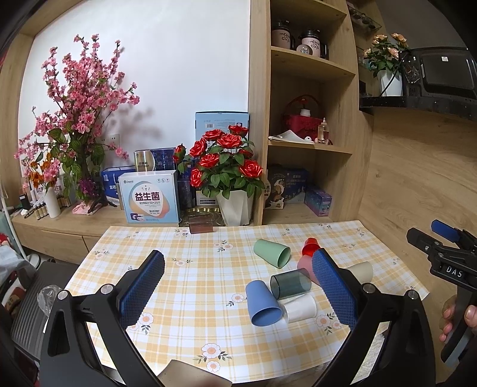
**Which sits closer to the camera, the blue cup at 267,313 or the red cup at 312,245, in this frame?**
the blue cup

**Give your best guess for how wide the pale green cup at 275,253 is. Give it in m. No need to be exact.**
around 0.07 m

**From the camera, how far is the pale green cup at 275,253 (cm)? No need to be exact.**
around 51 cm

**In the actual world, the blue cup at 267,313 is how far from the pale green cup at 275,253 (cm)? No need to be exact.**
around 19 cm

